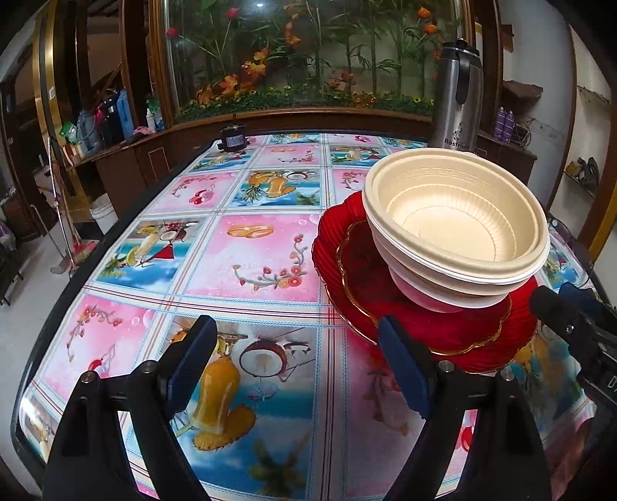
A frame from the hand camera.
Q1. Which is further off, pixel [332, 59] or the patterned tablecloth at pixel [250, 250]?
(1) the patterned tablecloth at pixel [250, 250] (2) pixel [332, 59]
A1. 2

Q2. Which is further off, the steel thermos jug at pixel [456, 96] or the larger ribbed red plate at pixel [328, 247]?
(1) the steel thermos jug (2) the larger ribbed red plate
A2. 1

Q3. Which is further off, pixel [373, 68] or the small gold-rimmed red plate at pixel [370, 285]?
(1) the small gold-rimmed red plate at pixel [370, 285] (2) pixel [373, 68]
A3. 2

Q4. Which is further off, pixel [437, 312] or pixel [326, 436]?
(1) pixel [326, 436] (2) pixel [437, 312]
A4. 2

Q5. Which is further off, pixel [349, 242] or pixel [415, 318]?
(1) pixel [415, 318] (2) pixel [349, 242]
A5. 2

